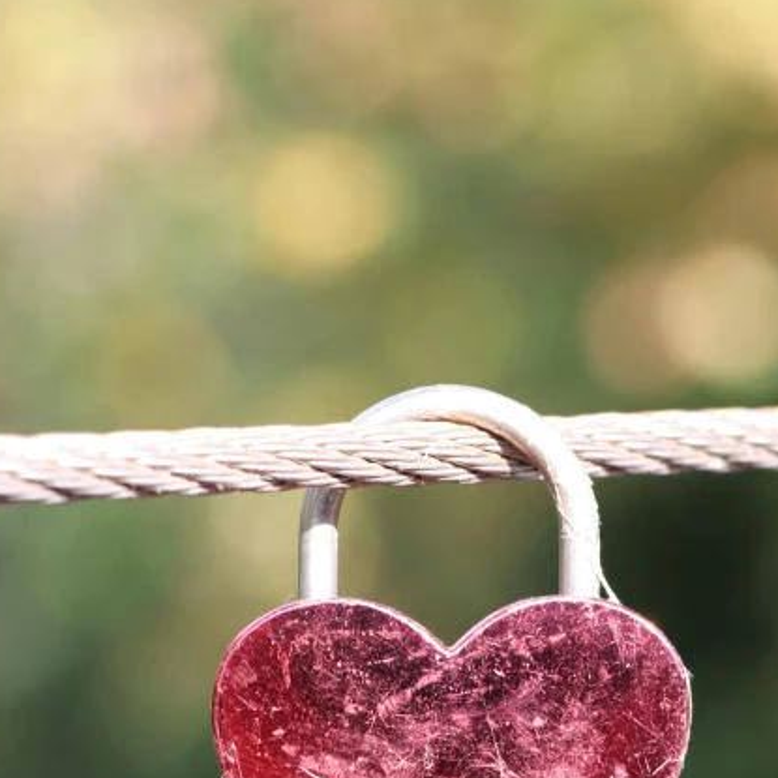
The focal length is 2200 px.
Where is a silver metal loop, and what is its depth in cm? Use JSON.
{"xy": [490, 420], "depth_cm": 24.2}
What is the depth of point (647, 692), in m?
0.235
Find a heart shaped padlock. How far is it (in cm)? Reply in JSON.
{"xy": [456, 741], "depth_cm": 23.4}
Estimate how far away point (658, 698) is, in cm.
23.5
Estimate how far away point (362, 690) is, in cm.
23.4
